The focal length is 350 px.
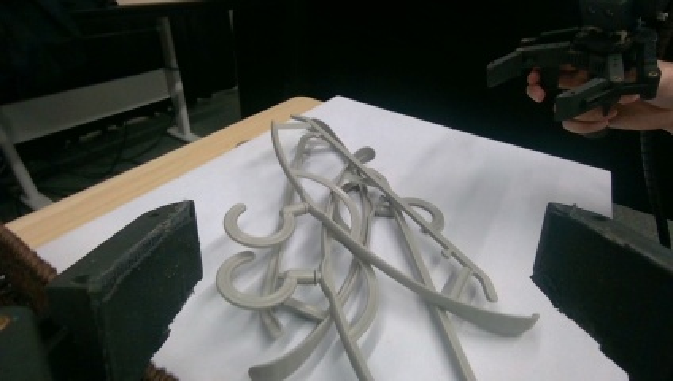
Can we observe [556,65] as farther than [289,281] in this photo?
Yes

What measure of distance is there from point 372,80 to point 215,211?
731mm

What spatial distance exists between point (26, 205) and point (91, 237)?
1.45 meters

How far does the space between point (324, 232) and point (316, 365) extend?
138mm

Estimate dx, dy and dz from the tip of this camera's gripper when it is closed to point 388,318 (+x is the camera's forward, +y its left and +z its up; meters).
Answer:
(0.188, -0.035, -0.104)

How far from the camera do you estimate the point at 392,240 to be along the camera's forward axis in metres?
0.38

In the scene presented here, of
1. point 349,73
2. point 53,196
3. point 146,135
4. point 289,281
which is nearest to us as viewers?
point 289,281

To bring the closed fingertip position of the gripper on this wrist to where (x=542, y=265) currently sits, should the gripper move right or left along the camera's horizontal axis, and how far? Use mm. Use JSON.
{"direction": "right", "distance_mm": 41}

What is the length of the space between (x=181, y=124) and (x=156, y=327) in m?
2.02

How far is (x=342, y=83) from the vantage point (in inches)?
42.09

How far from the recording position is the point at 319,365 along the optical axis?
262mm

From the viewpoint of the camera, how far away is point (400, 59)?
0.92 m

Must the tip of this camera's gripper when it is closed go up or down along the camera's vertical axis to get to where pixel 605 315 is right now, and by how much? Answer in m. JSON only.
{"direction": "down", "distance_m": 0.018}

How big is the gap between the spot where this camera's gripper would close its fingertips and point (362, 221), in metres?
0.28

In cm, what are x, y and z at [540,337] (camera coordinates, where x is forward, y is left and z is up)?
(29.6, -17.6, -12.7)

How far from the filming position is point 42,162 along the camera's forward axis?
5.457ft

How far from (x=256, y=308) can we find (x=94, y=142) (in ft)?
6.73

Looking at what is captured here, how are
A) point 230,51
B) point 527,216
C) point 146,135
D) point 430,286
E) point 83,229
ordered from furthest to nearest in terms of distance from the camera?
point 230,51, point 146,135, point 527,216, point 83,229, point 430,286

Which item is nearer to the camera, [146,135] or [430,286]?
[430,286]

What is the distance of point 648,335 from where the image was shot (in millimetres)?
63

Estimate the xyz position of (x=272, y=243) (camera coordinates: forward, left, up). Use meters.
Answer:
(0.304, 0.057, -0.047)

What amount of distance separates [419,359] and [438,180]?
0.28 metres

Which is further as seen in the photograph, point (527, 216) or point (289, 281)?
point (527, 216)

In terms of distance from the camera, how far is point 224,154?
20.08 inches

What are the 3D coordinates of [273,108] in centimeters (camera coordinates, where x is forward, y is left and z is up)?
(70.8, 12.9, 16.9)

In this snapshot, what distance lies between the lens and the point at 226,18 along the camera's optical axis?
2.34m

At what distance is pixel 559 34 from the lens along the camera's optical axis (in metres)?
0.35
